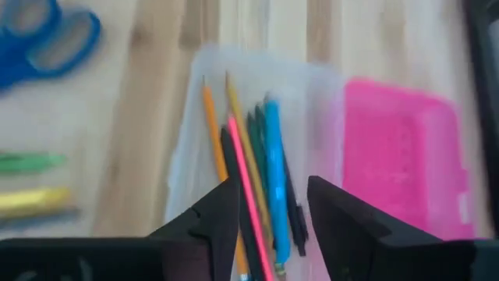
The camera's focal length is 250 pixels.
To hold on to the blue-handled scissors with a single half-width crop, which side should I cut away, right or left?
right

Would the right arm have the shorter reach to the blue-handled scissors, if arms stood at the photo's left and right edges?
no

